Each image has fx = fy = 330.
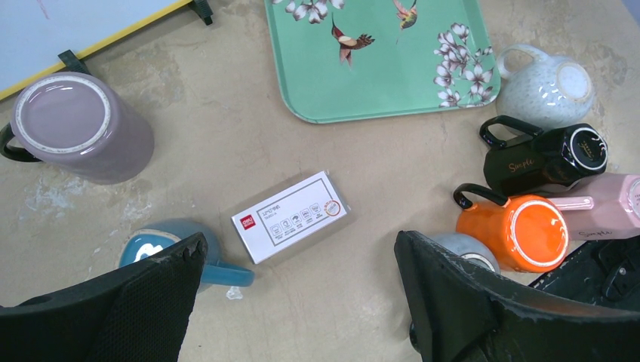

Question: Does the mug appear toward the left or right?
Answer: Left

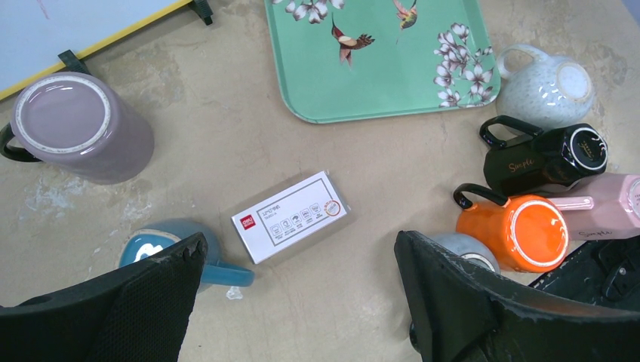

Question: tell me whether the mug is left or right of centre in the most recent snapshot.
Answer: Left

